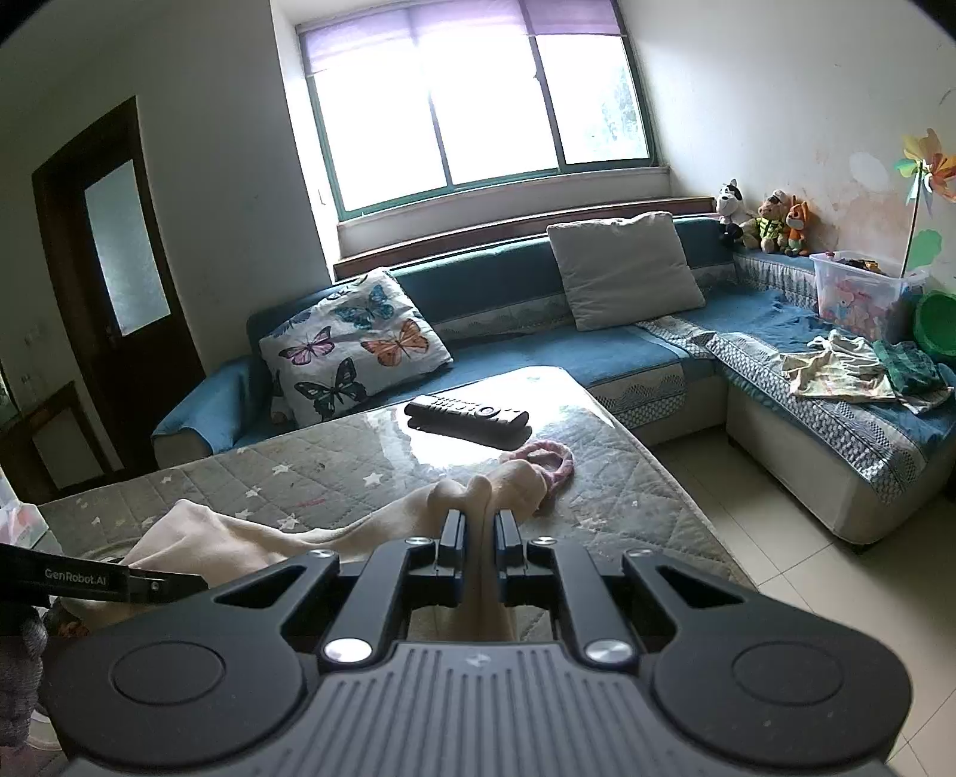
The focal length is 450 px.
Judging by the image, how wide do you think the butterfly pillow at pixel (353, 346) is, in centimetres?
Around 61.9 cm.
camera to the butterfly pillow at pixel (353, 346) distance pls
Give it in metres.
Around 1.525 m.
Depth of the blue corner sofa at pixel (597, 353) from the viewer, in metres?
Around 1.473 m.
